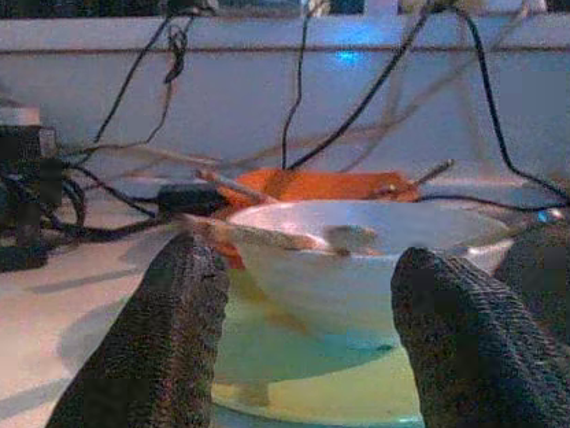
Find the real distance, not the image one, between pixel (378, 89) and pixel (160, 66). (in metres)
0.270
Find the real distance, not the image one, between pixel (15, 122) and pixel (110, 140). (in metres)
0.114
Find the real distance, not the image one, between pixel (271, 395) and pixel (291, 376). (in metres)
0.021
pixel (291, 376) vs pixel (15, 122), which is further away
pixel (15, 122)
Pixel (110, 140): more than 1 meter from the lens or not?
No
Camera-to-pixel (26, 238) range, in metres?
0.489
